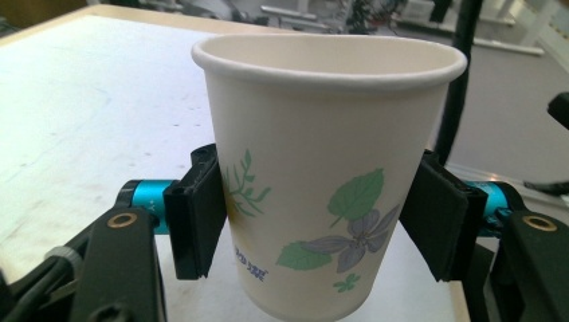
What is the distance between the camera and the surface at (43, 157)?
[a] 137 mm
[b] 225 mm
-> b
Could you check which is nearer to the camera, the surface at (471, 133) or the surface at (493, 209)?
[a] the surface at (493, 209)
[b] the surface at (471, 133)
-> a
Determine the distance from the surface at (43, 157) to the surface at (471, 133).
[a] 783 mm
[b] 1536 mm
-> b
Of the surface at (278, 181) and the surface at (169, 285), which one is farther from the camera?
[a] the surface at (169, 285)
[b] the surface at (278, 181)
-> a
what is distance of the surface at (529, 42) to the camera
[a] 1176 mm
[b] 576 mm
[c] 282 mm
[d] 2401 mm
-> d
